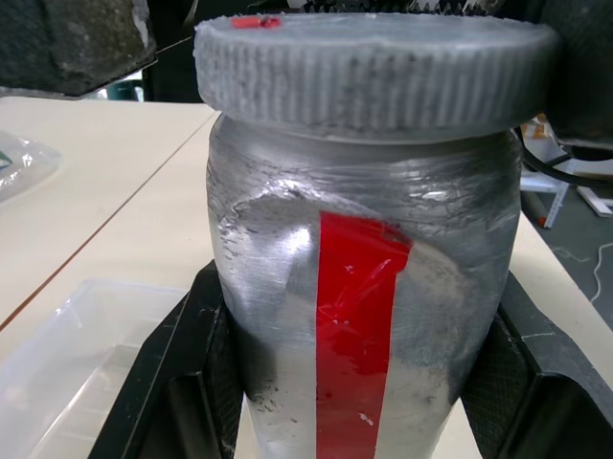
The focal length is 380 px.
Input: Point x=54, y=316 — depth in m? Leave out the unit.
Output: 0.21
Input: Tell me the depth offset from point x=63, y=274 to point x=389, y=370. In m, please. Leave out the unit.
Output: -0.21
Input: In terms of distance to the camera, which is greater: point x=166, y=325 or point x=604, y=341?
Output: point x=604, y=341
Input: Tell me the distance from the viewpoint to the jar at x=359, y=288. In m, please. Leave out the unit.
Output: 0.05
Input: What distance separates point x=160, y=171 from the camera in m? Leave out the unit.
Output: 0.42
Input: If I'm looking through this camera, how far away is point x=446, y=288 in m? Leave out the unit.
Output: 0.06
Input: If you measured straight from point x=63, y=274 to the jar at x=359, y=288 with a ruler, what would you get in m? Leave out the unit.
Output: 0.28
